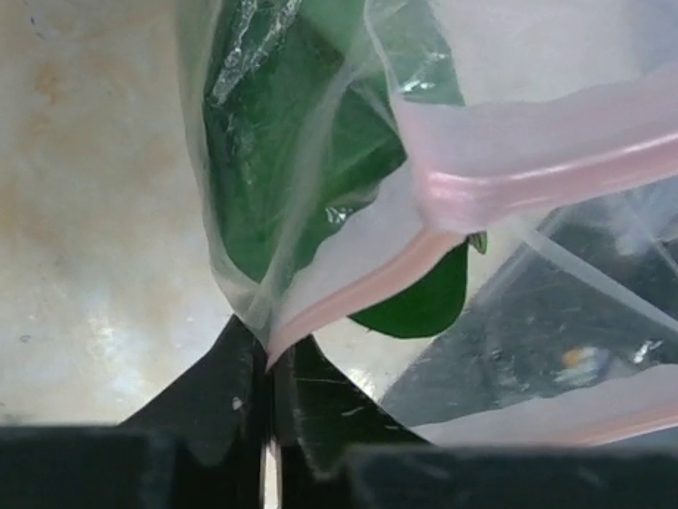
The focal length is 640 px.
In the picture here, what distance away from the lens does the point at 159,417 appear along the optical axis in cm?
8.1

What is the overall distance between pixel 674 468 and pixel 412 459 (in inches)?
0.52

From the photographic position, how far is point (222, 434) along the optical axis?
0.244 ft

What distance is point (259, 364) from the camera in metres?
0.105

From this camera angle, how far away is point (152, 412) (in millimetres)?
83

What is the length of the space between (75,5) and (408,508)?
23.2cm

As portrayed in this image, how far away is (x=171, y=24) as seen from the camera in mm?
244

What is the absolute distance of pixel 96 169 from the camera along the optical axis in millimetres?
223

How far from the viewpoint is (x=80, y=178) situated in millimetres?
219

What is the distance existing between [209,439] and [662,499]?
0.051 m

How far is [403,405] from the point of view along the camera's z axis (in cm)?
35.7

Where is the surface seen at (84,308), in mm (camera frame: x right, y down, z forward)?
(-92, 19, 221)

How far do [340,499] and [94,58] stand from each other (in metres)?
0.220

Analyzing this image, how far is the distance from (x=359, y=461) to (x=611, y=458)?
1.3 cm

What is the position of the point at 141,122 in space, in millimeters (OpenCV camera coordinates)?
(-76, -51, 236)

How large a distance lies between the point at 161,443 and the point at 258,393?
6.3cm

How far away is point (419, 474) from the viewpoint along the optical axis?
0.033m

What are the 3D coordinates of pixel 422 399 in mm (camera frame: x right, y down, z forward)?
(46, 82, 369)
